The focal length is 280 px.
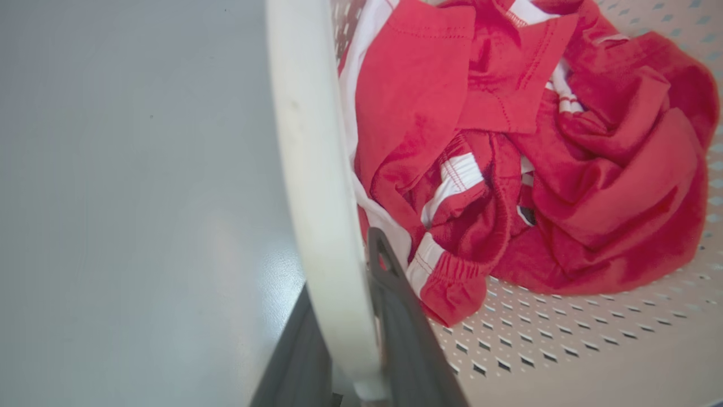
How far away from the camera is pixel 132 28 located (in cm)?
30.1

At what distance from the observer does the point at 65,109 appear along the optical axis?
28.2 cm

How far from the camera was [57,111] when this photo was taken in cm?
28.0

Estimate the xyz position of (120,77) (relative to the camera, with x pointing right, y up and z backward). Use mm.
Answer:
(-270, 157, -297)

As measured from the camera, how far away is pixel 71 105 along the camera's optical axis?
0.284 metres

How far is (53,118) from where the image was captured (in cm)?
27.9

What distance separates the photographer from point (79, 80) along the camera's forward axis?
0.941ft

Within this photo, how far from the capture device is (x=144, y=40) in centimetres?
30.3

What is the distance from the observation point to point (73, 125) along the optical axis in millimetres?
283

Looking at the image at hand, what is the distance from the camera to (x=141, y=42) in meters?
0.303

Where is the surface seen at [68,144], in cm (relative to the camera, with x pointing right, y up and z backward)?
(-31.1, 7.7, -27.9)
